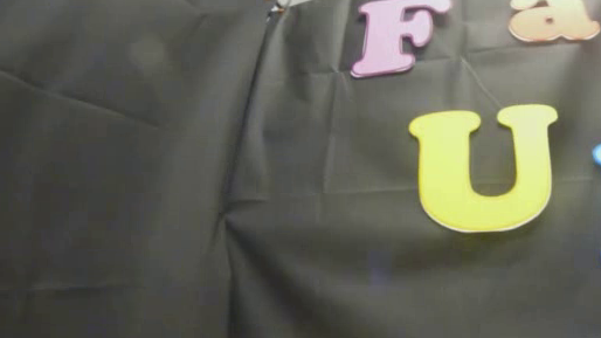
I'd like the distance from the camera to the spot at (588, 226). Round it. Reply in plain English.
The range from the camera to the spot at (588, 226) is 61 cm.
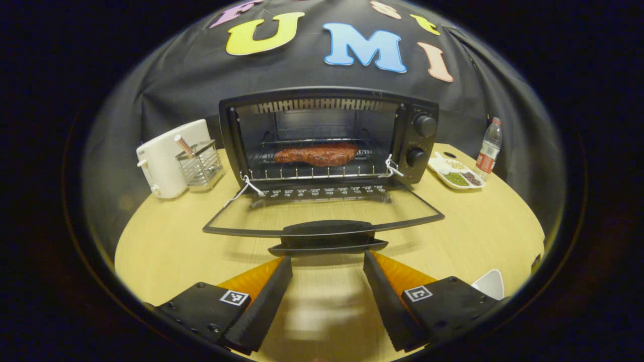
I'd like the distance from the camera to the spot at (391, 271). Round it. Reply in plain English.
The range from the camera to the spot at (391, 271) is 10 cm.
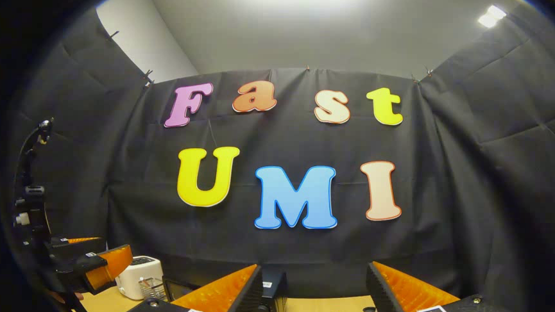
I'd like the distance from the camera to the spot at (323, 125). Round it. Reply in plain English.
The range from the camera to the spot at (323, 125) is 96 cm.
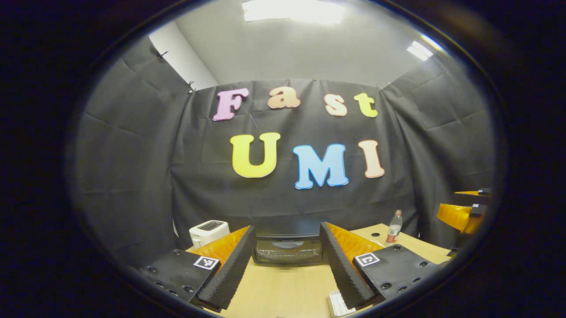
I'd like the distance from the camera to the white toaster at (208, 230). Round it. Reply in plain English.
The range from the camera to the white toaster at (208, 230) is 54 cm.
